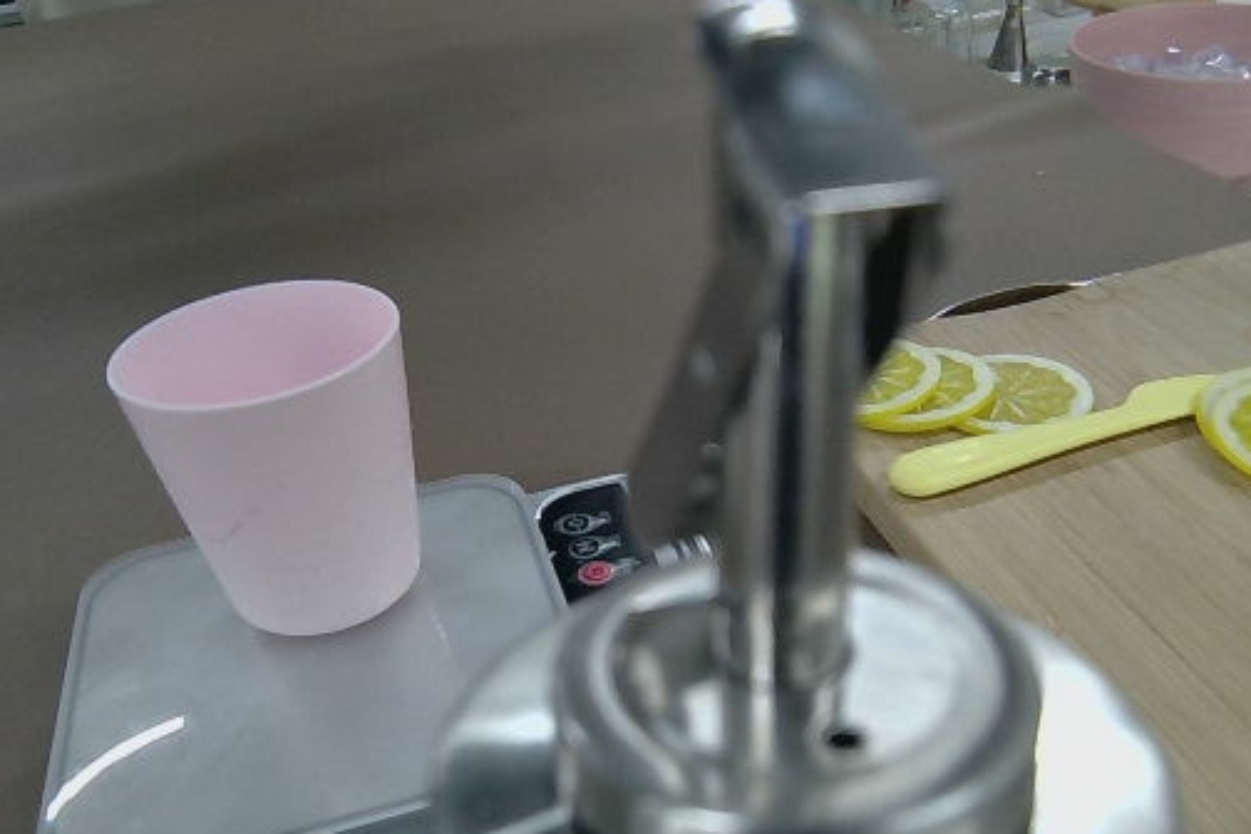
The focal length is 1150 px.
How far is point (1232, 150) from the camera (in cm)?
79.9
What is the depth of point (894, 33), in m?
0.888
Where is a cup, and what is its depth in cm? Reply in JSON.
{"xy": [227, 425], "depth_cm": 27.7}
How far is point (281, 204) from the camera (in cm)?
73.1
